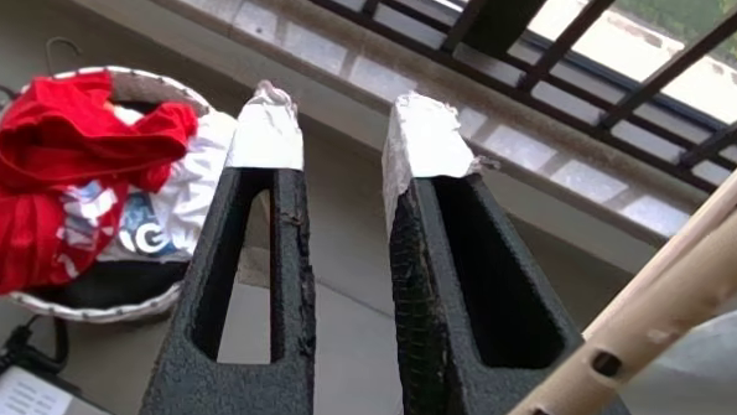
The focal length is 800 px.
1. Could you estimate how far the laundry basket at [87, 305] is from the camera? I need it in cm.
103.3 cm.
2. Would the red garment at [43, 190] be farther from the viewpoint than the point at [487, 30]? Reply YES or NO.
NO.
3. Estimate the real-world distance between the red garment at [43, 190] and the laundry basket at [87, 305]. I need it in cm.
16.1 cm.
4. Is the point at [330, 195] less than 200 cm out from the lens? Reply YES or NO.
YES.
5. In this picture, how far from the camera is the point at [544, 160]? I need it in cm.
124.9 cm.
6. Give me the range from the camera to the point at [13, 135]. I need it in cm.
98.1 cm.
